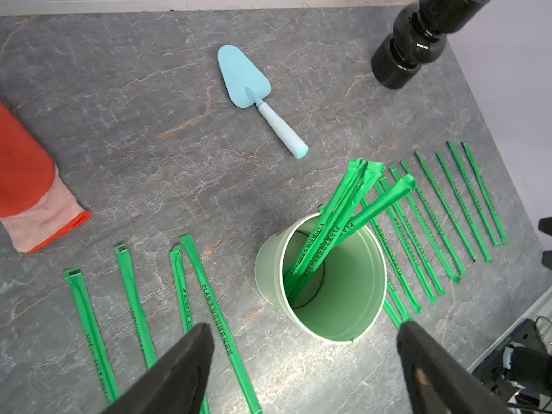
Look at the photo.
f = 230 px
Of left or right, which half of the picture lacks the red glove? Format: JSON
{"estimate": "right"}
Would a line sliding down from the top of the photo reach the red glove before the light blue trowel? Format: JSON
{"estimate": "no"}
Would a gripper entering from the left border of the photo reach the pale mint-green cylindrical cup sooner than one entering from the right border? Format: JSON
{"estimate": "no"}
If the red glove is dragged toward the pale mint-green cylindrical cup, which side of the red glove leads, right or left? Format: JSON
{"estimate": "right"}
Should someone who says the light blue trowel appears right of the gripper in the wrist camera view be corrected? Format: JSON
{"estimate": "yes"}
